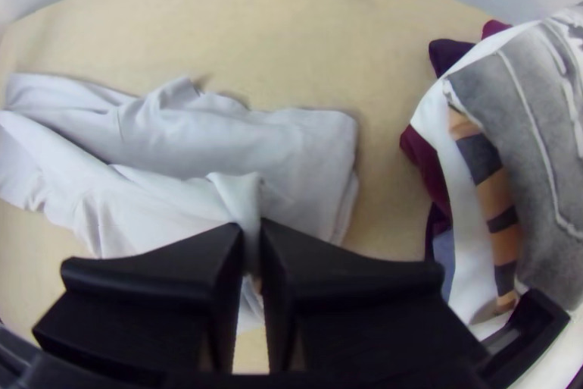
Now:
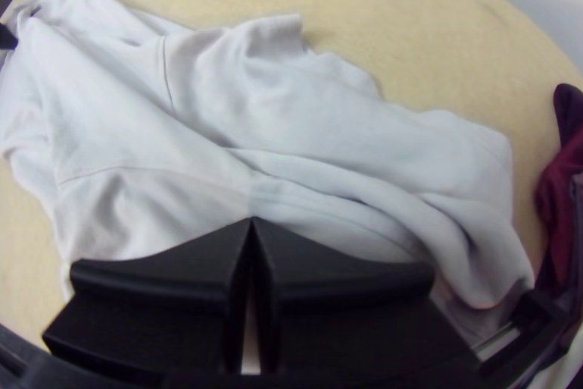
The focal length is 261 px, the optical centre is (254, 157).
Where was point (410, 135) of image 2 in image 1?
[262, 132]
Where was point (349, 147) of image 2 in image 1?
[225, 149]
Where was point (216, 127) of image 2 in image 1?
[156, 156]
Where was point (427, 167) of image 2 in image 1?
[276, 150]
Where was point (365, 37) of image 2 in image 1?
[235, 70]
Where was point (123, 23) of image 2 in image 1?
[91, 98]
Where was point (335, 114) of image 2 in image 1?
[214, 133]
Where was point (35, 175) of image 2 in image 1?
[62, 209]
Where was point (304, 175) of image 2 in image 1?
[203, 171]
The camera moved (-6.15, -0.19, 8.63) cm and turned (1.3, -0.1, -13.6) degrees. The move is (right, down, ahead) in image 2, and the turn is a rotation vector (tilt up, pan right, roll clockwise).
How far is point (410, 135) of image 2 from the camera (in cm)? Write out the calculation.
Same point in image 1: (262, 132)
Lens distortion: too large to triangulate
Depth by eye ≈ 10.4 cm
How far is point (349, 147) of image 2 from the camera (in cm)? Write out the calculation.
Same point in image 1: (225, 149)
Lens distortion: small
With the camera's turn undone = (225, 149) rotated by (-1.3, 0.1, 13.6) degrees = (227, 148)
Parallax in x = 227 − 349 = -122 px
Pixels from centre = 227 − 254 = -27 px
Depth = (focal length × move right − pixels from centre × move ahead) ÷ parallax = (261 × (-6.15) − (-27) × 8.63) ÷ (-122) = (-1605.15 − (-233.01)) ÷ (-122) = -1372.14 ÷ (-122) = 11.2 cm
